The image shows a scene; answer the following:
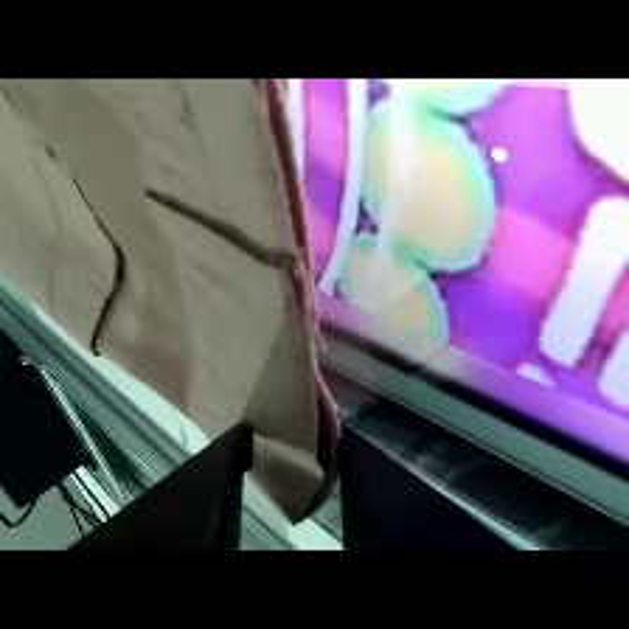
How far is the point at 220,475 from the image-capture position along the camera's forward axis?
131 mm

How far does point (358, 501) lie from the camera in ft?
0.42

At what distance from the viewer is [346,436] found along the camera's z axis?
152mm

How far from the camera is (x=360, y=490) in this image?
127 mm

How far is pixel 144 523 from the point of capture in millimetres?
110

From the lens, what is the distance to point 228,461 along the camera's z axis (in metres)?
0.14

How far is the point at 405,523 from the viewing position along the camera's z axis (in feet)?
0.36

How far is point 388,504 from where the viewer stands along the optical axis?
11.7 cm

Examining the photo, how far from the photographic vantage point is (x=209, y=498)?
0.398 ft
